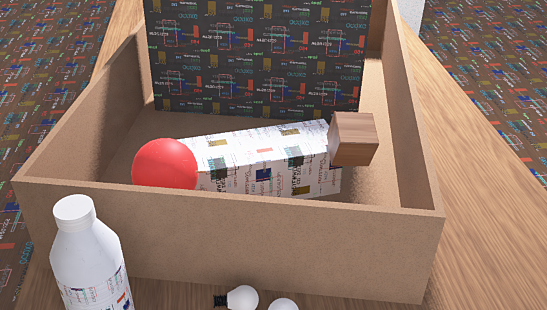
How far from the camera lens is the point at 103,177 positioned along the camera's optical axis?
682mm

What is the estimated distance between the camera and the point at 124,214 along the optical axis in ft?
1.646

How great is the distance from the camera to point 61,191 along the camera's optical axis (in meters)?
0.492

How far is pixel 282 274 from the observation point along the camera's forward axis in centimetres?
52.8

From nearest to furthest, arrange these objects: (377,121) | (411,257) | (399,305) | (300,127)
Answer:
(411,257) < (399,305) < (300,127) < (377,121)

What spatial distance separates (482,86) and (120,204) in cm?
211.7

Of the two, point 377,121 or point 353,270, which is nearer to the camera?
point 353,270

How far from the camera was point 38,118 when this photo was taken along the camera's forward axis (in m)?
2.024

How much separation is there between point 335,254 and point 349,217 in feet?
0.163

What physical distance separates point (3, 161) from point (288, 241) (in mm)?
1606

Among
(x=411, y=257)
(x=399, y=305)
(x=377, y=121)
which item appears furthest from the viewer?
(x=377, y=121)

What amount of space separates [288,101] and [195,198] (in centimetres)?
33.6

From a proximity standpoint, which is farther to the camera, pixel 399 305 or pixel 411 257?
pixel 399 305

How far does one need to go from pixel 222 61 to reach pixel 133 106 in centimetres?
15.1

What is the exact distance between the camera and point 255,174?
608 millimetres

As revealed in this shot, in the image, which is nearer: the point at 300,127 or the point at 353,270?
the point at 353,270

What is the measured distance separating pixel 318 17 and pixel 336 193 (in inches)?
9.37

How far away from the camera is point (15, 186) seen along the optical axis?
495 mm

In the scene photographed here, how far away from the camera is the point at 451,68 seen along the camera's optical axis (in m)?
2.425

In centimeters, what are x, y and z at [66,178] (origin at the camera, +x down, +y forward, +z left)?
(2.6, 58.6, 23.1)

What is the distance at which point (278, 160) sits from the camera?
23.87 inches

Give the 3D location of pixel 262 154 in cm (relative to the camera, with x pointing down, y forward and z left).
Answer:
(-0.1, 61.4, 1.3)

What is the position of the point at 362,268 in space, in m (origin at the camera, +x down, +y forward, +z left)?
(0.111, 0.510, -0.086)
